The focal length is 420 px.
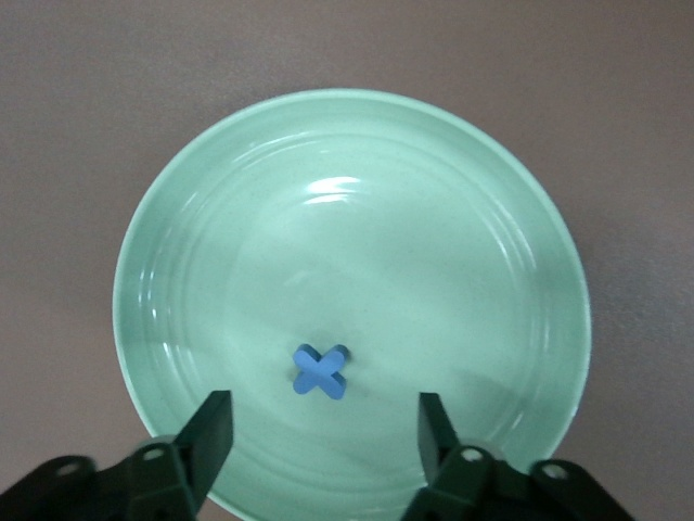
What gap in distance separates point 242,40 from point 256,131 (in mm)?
48

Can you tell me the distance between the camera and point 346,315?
0.195m

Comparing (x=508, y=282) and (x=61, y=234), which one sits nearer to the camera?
(x=508, y=282)

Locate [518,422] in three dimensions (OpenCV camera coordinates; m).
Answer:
(0.073, 0.069, 0.182)

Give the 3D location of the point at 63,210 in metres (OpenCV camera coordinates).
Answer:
(-0.142, -0.027, 0.206)

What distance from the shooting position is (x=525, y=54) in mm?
171

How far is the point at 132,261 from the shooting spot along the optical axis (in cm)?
17.9

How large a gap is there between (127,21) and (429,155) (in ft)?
0.486

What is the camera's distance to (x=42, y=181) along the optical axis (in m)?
0.205

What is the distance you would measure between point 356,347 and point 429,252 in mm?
56

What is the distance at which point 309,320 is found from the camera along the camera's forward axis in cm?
19.7

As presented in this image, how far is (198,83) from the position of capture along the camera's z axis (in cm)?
18.8

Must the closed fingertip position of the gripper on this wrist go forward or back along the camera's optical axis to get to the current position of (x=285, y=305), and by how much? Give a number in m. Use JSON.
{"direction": "forward", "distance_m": 0.032}

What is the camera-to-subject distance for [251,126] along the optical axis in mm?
165

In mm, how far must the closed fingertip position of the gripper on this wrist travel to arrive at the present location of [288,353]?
46

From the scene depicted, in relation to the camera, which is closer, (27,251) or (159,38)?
(159,38)

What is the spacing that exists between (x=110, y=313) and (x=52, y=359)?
4.5 centimetres

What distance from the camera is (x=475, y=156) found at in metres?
0.158

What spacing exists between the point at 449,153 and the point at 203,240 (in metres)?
0.113

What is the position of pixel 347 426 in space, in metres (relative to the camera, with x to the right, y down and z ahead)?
(-0.001, 0.078, 0.204)

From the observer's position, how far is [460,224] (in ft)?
0.583

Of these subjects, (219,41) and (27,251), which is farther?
(27,251)

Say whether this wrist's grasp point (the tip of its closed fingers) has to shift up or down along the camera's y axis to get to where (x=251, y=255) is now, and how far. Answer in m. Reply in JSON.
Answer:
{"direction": "up", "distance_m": 0.067}

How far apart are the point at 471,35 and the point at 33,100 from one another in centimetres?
20.3

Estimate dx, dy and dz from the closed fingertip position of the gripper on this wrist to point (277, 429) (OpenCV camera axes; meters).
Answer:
(-0.026, 0.019, 0.044)
